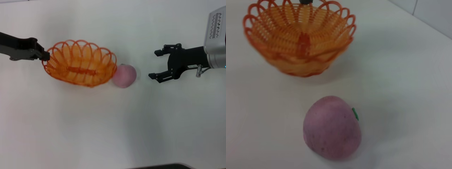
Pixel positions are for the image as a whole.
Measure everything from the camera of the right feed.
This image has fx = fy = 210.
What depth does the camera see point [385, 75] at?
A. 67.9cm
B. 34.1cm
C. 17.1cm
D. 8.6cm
B.
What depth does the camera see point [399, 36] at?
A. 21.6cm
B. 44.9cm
B.
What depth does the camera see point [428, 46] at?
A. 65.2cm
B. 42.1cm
B.
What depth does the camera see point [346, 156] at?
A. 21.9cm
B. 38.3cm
A.
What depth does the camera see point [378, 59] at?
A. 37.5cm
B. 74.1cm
A.
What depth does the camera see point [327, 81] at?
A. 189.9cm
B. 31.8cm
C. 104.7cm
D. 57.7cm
B.
